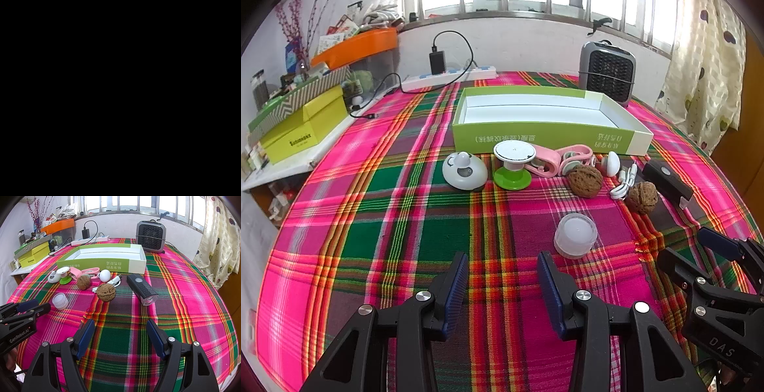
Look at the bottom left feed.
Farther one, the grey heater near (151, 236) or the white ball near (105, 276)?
It's the grey heater.

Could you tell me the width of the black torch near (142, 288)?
2.8 cm wide.

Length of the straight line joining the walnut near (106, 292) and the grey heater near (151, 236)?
29.5 cm or so.

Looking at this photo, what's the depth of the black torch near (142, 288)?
Roughly 14.1 cm.

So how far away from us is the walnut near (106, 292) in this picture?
That's 13.7 cm.

